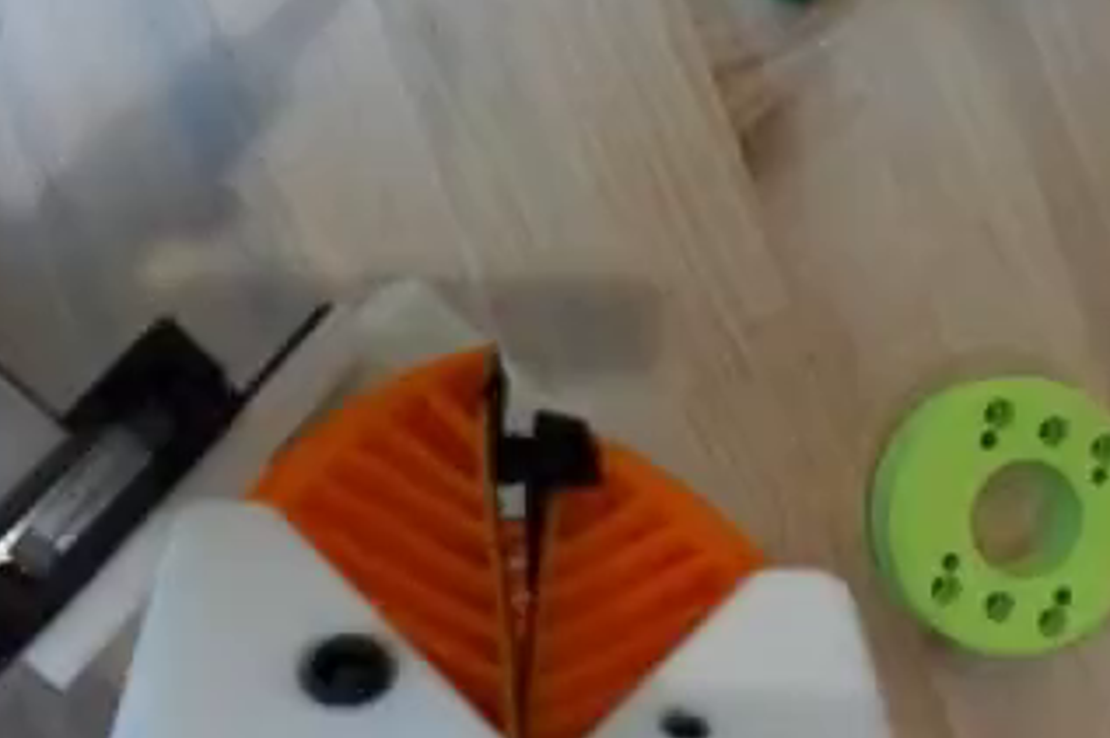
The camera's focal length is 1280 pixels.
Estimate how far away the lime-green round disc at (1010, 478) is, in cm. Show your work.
Real span ≈ 8.7 cm
Endpoints: (1010, 379), (1010, 655)
Span in pixels = 655 - 379 = 276 px
Distance from the camera = focal length · real span / span in pixels = 1280 · 8.7 / 276 = 40.3 cm
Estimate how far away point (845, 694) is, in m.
0.148
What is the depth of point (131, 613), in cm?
19.2
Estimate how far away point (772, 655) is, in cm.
15.5
